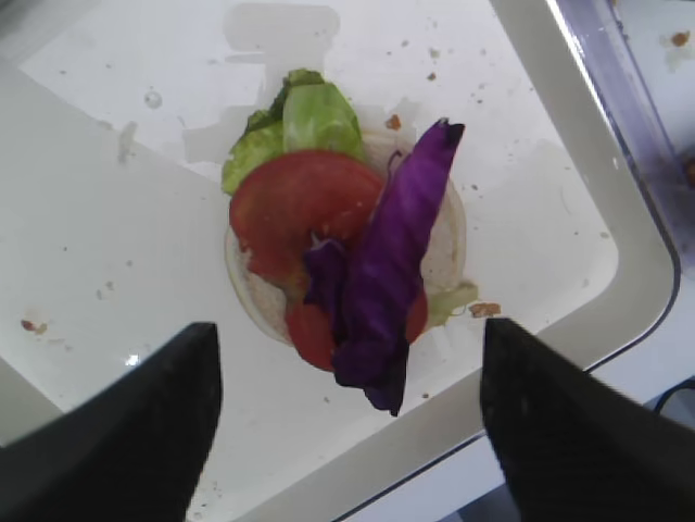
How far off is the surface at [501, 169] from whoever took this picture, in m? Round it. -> 0.21
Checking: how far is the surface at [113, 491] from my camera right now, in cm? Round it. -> 6
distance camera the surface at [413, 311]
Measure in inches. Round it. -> 7
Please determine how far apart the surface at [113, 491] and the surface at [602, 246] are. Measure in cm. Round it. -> 21
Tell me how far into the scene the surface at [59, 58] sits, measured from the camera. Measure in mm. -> 180
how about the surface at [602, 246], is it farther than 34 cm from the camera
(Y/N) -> N
